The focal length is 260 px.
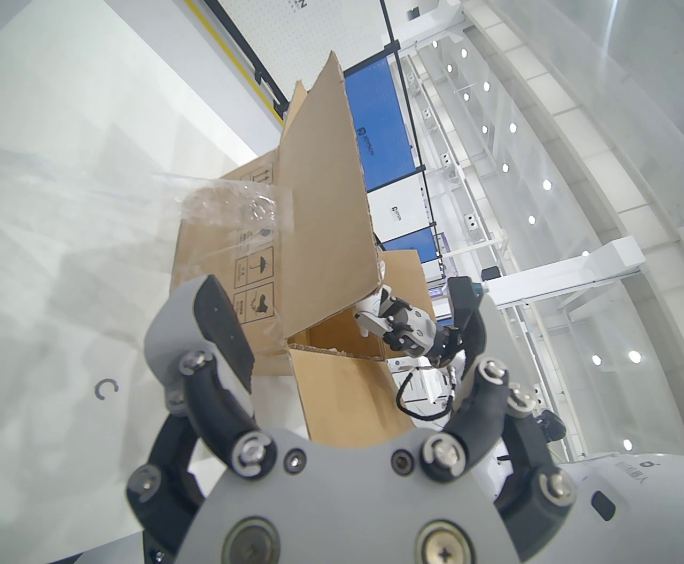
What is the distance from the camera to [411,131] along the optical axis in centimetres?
273.0

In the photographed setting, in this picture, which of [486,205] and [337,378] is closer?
[337,378]

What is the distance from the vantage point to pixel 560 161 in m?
4.654

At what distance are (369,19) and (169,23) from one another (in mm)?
1367

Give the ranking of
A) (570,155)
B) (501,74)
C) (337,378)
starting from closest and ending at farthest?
(337,378), (570,155), (501,74)

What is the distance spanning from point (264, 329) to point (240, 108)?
6.817 ft

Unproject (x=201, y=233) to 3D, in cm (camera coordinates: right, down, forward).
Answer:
(-18.5, -6.1, 31.4)

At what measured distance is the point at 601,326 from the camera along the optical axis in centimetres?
463.8

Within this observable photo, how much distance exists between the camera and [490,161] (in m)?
6.418

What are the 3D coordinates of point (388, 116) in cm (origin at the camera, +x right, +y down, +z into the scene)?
(39.5, -165.4, 251.4)

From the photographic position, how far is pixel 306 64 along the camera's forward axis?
2.021m

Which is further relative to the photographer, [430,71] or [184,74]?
[430,71]

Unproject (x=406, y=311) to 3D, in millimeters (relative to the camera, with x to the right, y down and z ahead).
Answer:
(87, 44, 381)

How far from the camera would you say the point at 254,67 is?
6.559 ft

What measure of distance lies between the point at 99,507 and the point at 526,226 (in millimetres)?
7198

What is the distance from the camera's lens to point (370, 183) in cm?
330.3

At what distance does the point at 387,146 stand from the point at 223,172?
109.86 inches

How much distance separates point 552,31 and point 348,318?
6862 millimetres

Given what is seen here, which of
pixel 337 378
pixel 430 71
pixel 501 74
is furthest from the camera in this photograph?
pixel 430 71

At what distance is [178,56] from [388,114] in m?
1.843

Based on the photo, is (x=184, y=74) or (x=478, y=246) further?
(x=478, y=246)

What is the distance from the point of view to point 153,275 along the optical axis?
0.933 ft

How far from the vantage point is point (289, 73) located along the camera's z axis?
2063 mm
